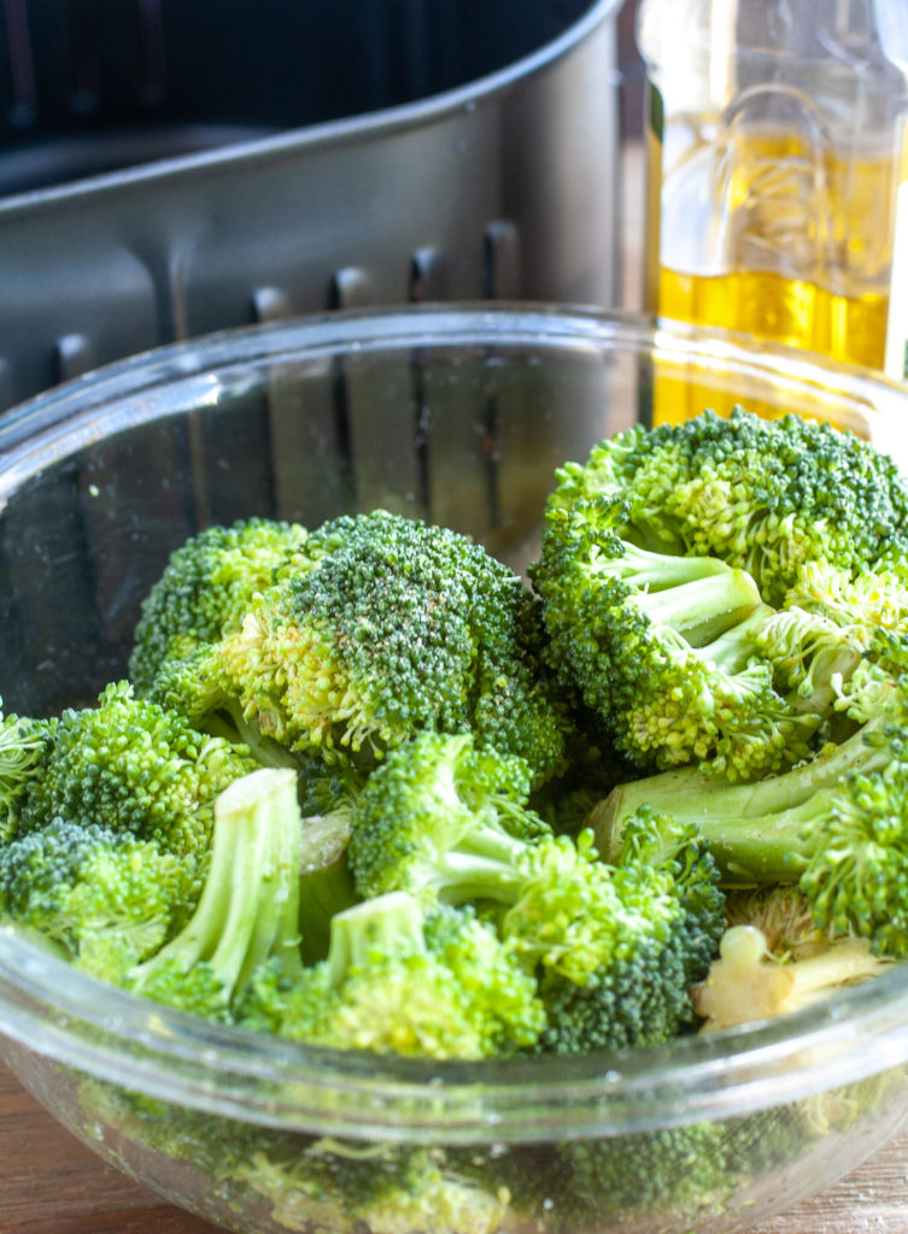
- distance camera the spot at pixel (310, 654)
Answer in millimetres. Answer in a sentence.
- The spot at pixel (310, 654) lies at roughly 377 millimetres from the camera.
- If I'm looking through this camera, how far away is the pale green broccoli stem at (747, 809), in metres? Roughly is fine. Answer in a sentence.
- Along the camera's viewing axis, the pale green broccoli stem at (747, 809) is 0.37 metres out.
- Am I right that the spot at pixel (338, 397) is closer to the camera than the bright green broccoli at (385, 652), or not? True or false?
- false
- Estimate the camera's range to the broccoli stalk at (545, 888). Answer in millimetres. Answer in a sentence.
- Along the camera's viewing axis, the broccoli stalk at (545, 888) is 337 millimetres out.
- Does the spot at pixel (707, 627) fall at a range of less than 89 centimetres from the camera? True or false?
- true
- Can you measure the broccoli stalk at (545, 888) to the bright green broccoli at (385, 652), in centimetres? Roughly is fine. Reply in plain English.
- Straight-line distance, the broccoli stalk at (545, 888) to the bright green broccoli at (385, 652): 6 centimetres.
